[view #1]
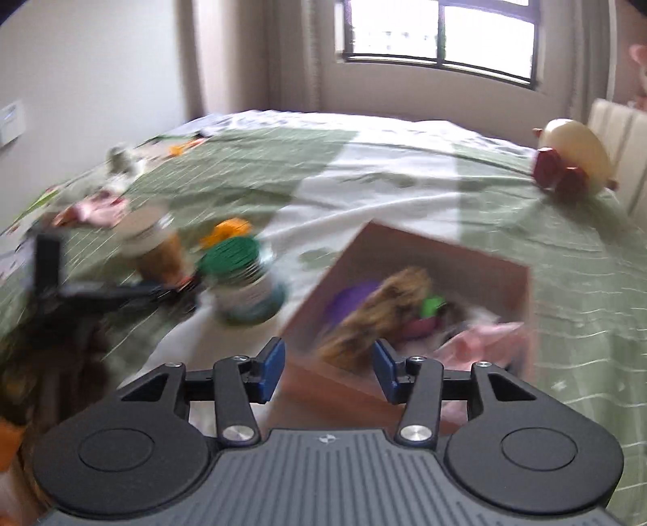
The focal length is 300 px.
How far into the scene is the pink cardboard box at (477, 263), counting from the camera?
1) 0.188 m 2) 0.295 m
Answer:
2
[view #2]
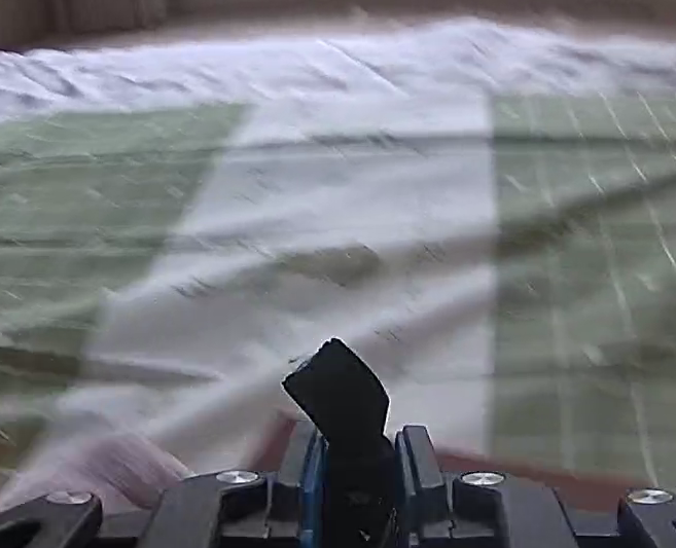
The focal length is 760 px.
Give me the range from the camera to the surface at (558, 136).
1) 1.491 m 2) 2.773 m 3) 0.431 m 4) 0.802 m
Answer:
4
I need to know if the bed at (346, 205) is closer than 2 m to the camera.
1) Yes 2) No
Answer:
1
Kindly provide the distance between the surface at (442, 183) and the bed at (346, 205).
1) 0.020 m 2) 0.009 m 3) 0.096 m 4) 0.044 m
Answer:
3
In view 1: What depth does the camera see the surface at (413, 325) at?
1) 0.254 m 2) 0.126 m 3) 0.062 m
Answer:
1
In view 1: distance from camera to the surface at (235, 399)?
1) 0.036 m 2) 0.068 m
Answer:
2
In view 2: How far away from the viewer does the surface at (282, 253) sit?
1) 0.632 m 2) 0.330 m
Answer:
1
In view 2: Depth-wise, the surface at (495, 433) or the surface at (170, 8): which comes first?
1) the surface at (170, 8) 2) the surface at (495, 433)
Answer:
2
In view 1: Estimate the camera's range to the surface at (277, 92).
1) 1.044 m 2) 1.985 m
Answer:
2
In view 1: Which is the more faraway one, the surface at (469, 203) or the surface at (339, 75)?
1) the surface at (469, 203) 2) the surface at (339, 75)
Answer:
2
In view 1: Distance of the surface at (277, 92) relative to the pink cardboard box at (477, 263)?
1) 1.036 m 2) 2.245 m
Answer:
2
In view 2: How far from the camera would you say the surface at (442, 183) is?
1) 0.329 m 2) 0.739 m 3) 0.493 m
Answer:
2
